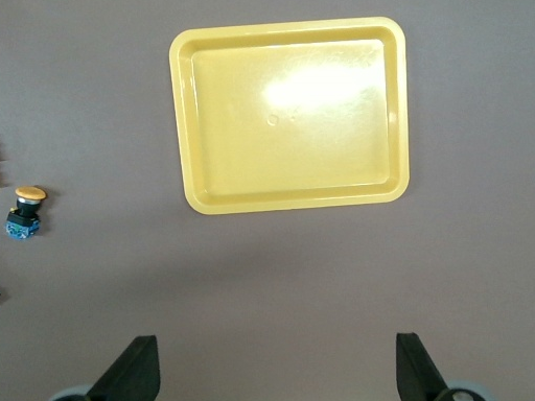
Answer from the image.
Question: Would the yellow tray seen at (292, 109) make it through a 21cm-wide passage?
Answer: No.

